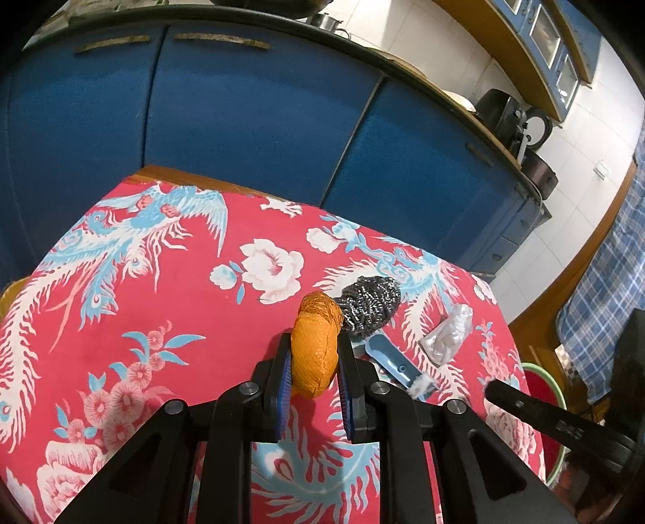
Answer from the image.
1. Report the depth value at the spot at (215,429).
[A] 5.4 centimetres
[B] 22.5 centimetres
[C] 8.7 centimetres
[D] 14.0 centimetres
[A]
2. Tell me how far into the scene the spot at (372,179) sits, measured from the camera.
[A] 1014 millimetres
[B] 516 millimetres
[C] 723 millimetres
[B]
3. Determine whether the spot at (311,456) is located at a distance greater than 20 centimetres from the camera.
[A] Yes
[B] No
[B]
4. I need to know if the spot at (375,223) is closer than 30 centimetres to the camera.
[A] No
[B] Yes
[A]
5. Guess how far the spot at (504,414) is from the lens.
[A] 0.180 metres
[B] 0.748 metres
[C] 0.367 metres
[A]
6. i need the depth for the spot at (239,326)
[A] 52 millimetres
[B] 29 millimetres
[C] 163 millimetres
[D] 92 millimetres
[C]
